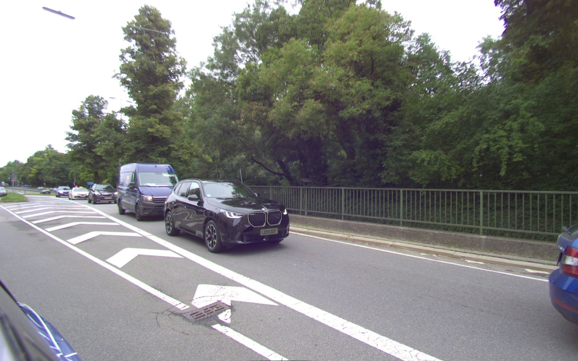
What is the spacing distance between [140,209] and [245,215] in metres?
7.74

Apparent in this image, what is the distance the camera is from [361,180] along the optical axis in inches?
604

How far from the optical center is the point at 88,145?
4720cm

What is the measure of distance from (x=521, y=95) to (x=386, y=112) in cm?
568

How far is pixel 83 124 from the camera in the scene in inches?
1829

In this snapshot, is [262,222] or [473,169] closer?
[262,222]

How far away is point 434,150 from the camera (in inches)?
496

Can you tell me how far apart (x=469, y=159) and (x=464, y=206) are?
2135 millimetres

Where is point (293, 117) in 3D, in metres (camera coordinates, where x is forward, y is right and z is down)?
(13.87, 0.42, -2.80)

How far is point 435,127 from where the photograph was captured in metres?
11.9

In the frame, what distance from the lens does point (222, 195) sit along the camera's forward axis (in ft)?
29.0

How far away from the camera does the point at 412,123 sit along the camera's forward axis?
1309 centimetres

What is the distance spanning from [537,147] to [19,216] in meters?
23.3

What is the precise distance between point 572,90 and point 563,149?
185 centimetres

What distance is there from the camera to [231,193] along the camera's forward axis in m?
9.13

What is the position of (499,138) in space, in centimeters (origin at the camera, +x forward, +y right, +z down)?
(1073, 768, -142)

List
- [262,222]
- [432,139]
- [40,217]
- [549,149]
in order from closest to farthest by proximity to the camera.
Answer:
[262,222] < [549,149] < [432,139] < [40,217]

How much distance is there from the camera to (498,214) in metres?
11.5

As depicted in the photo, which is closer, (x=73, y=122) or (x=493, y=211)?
(x=493, y=211)

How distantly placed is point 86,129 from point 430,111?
5131 centimetres

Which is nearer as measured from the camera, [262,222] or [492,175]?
[262,222]

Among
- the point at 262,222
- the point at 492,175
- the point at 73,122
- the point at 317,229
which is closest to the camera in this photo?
the point at 262,222

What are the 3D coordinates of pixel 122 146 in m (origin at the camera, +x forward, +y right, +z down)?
(30.60, -16.52, -3.27)
